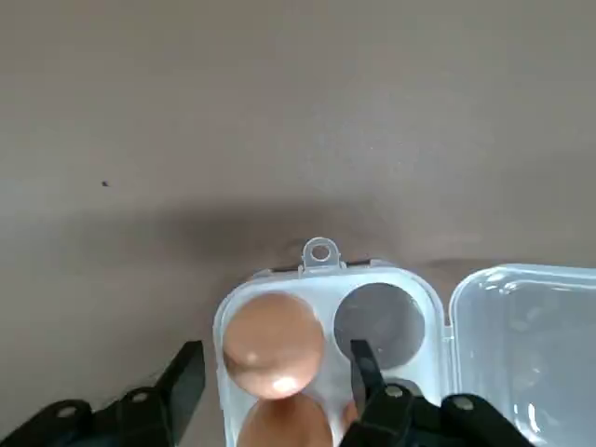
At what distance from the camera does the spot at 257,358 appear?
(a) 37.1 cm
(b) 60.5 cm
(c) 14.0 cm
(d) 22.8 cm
c
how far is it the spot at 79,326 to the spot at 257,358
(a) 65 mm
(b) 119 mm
b
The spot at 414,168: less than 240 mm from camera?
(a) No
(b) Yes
b
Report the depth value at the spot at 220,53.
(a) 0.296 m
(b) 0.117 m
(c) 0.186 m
c
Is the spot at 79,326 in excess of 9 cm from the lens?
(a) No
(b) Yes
b
